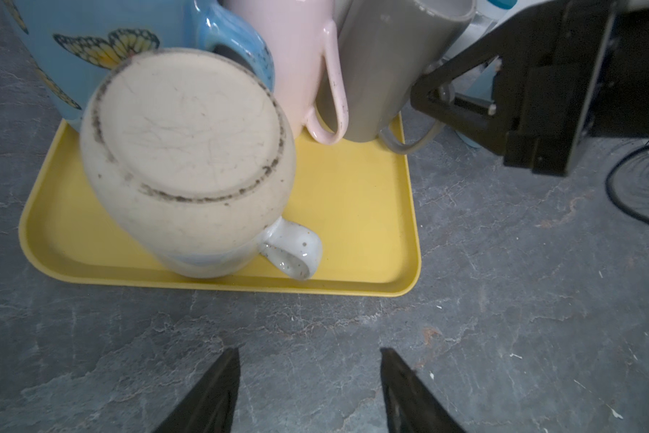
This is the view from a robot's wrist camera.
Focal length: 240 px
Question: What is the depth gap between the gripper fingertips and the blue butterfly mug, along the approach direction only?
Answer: 54 mm.

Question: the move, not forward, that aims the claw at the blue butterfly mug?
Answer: Left by 89 mm; up by 105 mm.

